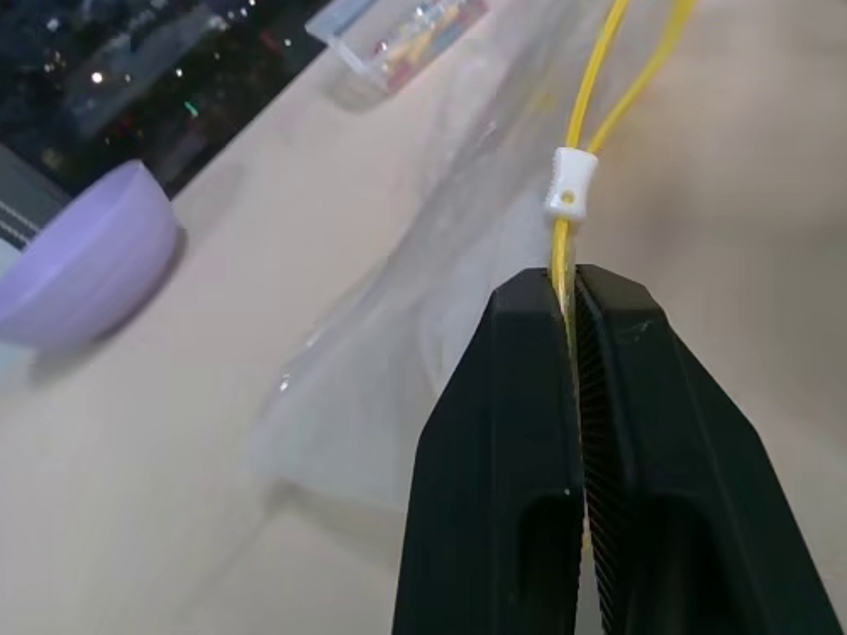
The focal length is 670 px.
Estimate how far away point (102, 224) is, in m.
0.376
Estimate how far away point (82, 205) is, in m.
0.454
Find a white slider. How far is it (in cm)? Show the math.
Pixel: (571, 182)
Edge pixels: (561, 218), (578, 150)
Apparent size = sqrt((578 - 561)**2 + (218 - 150)**2) = 70 px
Physical size ~ 1.1 cm
Distance from the camera = focal length * physical size / apparent size = 670 * 1.1 / 70 = 10.5 cm
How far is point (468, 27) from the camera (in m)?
0.425
